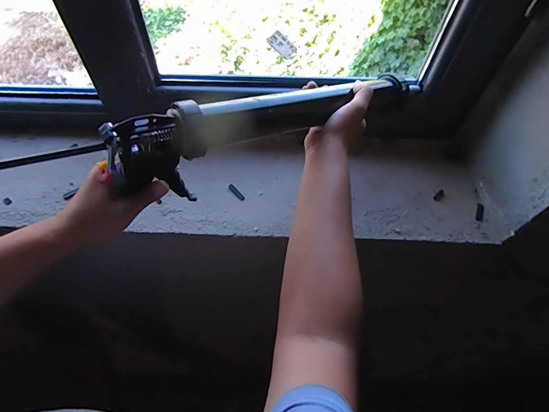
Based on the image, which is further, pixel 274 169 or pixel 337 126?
pixel 274 169

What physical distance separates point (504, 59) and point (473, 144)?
0.484ft

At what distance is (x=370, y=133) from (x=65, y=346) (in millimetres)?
1039

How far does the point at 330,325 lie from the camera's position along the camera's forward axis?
34.2 cm

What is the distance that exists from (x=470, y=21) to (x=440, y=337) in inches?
81.24

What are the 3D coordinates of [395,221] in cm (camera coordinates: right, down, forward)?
(21.2, 2.8, 57.8)

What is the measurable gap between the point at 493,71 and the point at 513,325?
1.795 metres

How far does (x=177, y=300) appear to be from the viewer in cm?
108.6

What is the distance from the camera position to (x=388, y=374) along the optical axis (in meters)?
2.259

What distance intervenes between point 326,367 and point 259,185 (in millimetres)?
354

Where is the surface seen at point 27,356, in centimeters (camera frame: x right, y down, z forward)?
(-69.3, 42.3, 89.7)

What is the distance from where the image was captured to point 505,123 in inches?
21.78

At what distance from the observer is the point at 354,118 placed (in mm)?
447

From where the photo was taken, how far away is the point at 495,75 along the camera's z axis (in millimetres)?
565

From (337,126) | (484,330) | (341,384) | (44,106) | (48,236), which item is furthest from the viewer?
(484,330)

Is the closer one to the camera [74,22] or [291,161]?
[74,22]

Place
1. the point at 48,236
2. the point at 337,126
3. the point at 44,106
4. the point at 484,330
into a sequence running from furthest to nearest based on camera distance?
the point at 484,330 > the point at 44,106 > the point at 337,126 > the point at 48,236

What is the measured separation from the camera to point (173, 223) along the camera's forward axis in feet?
1.823

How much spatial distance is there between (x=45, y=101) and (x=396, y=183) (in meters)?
0.692

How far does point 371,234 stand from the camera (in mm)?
562

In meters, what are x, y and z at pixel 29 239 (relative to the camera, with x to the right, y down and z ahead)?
(-0.272, 0.037, 0.356)

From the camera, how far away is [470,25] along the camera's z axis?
49.3cm

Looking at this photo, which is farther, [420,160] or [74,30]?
[420,160]
